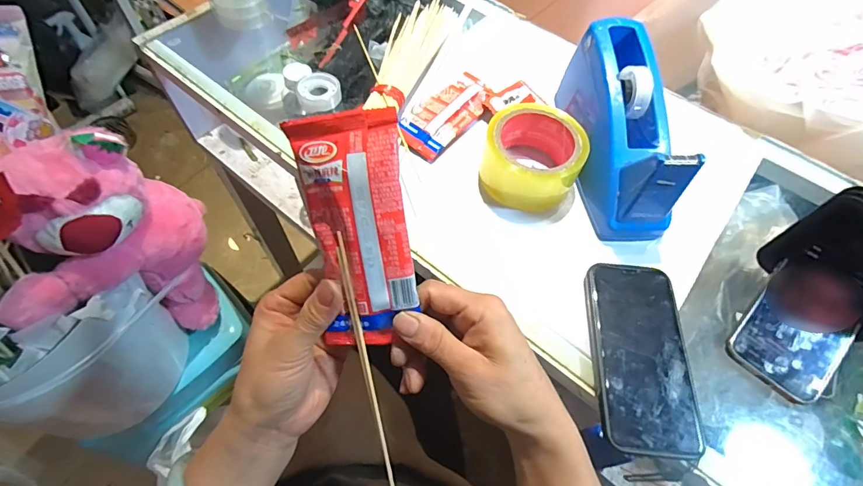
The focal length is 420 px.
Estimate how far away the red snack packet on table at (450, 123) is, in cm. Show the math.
Endpoints: (409, 147), (481, 81)
Real size ≈ 11.4 cm
Apparent size = √((481 − 409)² + (147 − 81)²) = 98 px
Depth = focal length × real size ÷ apparent size = 420 × 11.4 ÷ 98 = 48.9 cm
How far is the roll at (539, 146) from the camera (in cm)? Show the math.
Endpoints: (481, 158), (587, 158)
Real size ≈ 11.1 cm
Apparent size = 587 − 481 = 106 px
Depth = focal length × real size ÷ apparent size = 420 × 11.1 ÷ 106 = 44.0 cm
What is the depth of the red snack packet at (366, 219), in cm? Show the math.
Endpoints: (337, 112), (376, 344)
Real size ≈ 13.6 cm
Apparent size = √((376 − 337)² + (344 − 112)²) = 235 px
Depth = focal length × real size ÷ apparent size = 420 × 13.6 ÷ 235 = 24.3 cm
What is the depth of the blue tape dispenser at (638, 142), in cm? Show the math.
Endpoints: (581, 40), (666, 229)
Real size ≈ 21.3 cm
Apparent size = √((666 − 581)² + (229 − 40)²) = 207 px
Depth = focal length × real size ÷ apparent size = 420 × 21.3 ÷ 207 = 43.2 cm
